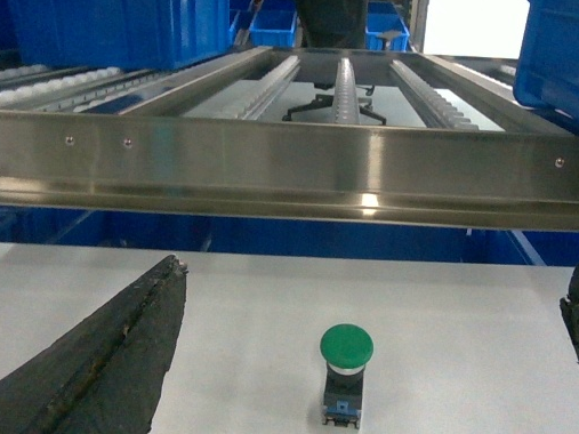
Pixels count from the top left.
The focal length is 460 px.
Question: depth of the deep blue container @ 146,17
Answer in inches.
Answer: Roughly 35.3 inches

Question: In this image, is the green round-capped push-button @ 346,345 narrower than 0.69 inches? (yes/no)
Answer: No

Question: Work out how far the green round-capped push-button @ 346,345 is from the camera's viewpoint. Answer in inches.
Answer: Roughly 13.1 inches

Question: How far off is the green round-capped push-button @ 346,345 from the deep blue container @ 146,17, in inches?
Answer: Roughly 31.5 inches

